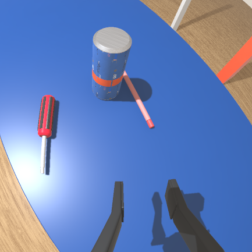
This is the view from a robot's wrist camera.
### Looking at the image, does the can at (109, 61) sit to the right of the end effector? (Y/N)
N

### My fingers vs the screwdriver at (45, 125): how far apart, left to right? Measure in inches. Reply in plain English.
To be in line with the screwdriver at (45, 125), the fingertips should slide 5.5in to the left.

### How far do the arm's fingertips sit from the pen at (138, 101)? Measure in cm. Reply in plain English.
The gap from the gripper tips to the pen at (138, 101) is around 22.3cm.

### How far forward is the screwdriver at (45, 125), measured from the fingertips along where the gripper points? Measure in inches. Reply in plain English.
Measured along the approach axis, the fingertips are short of the screwdriver at (45, 125) by 6.0in.

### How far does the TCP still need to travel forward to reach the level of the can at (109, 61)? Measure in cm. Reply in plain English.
In the pointing direction, the distance still to close between the jaws and the can at (109, 61) is 14.9cm.

